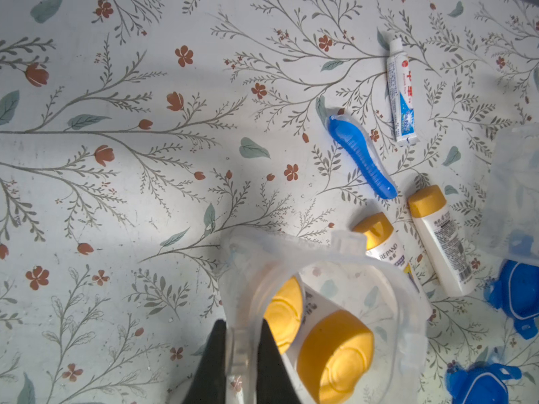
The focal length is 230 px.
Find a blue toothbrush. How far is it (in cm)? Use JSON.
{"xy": [348, 133], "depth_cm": 22.4}
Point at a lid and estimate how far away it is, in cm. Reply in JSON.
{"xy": [426, 201], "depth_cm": 24.3}
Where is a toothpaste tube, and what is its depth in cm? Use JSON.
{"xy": [399, 85], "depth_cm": 24.0}
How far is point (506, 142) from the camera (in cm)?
28.9
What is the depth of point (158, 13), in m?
0.196
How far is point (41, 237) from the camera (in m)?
0.179
